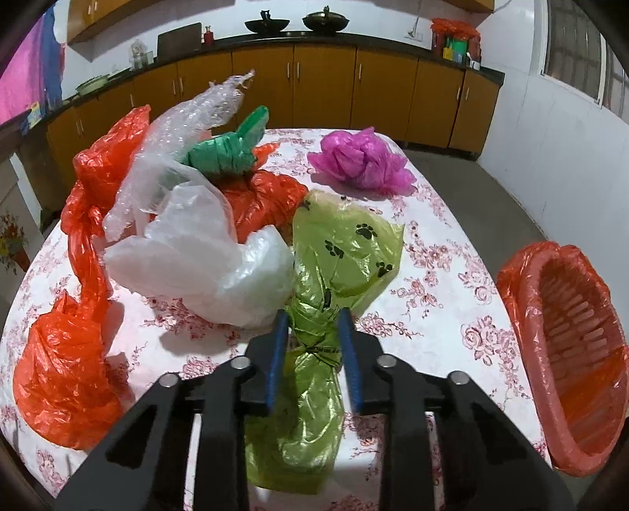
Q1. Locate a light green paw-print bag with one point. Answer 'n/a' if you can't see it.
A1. (346, 252)

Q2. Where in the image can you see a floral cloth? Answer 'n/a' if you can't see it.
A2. (440, 275)

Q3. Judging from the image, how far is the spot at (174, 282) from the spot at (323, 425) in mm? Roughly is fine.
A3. Approx. 98 millimeters.

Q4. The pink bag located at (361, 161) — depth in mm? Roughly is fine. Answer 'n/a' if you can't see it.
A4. Approx. 206 millimeters.

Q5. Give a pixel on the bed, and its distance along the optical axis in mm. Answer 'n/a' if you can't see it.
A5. n/a

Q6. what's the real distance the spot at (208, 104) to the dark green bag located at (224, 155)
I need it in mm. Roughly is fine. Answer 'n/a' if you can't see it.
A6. Approx. 43 millimeters.

